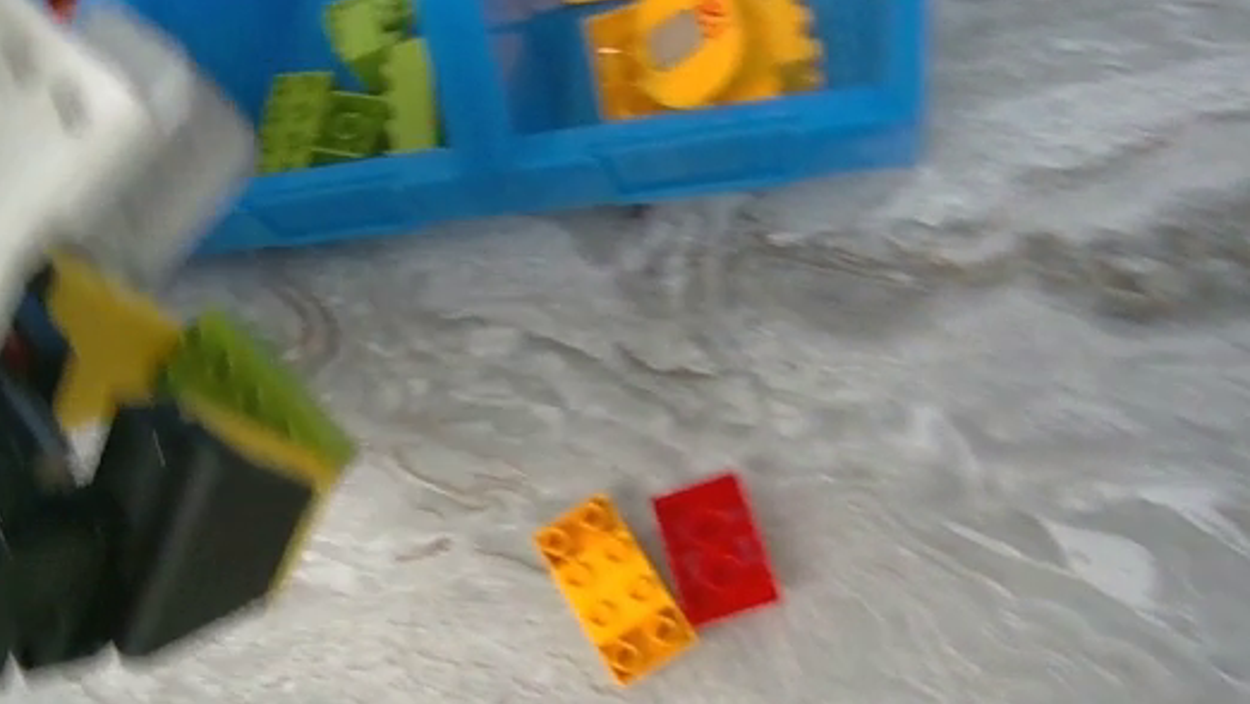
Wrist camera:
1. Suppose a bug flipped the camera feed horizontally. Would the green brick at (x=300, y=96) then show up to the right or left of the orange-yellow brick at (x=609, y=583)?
Right.
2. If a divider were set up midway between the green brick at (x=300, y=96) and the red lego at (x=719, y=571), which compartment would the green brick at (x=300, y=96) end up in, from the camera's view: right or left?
Left.
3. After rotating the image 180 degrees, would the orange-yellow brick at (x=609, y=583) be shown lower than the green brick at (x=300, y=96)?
No.
